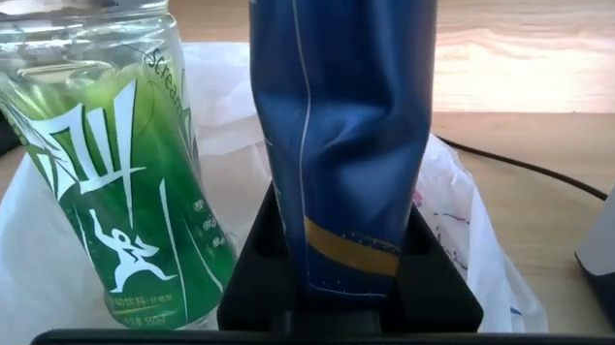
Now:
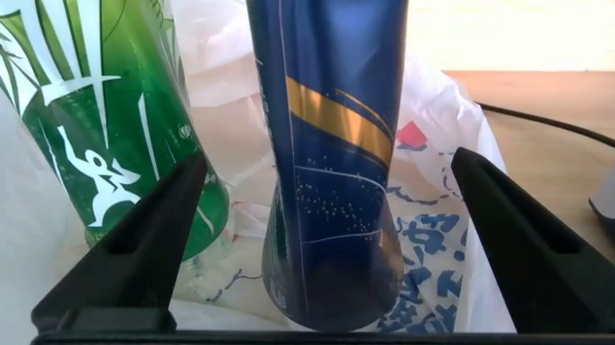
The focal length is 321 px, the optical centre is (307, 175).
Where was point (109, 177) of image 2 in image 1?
[131, 251]
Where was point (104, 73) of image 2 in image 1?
[132, 166]
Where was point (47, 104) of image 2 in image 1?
[82, 193]
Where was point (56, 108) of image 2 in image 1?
[90, 197]
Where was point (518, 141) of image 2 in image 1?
[507, 187]
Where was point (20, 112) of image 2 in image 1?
[58, 196]
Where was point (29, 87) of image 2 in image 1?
[68, 180]
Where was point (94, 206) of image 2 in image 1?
[116, 275]
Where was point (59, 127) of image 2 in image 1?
[90, 210]
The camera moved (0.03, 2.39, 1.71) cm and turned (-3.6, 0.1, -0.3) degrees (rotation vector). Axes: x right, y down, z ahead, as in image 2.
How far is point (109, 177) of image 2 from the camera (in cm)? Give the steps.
Match in image 1: (131, 251)
Lens distortion: small
With the camera's turn undone = (131, 251) rotated by (3.6, -0.1, 0.3) degrees = (132, 229)
Shift in y = 229 - 177 = 52 px
Pixels from centre = 229 - 175 = 54 px
Depth = (focal length · move down - pixels from centre · move ahead) / shift = (321 · 2.39 - 54 · 1.71) / 52 = (767.19 - 92.34) / 52 = 674.85 / 52 = 13.0 cm
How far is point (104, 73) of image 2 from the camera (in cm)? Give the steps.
Match in image 1: (132, 166)
Lens distortion: small
With the camera's turn undone = (132, 166) rotated by (3.6, -0.1, 0.3) degrees = (131, 145)
Shift in y = 145 - 73 = 72 px
Pixels from centre = 145 - 175 = -30 px
Depth = (focal length · move down - pixels from centre · move ahead) / shift = (321 · 2.39 - (-30) · 1.71) / 72 = (767.19 - (-51.3)) / 72 = 818.49 / 72 = 11.4 cm
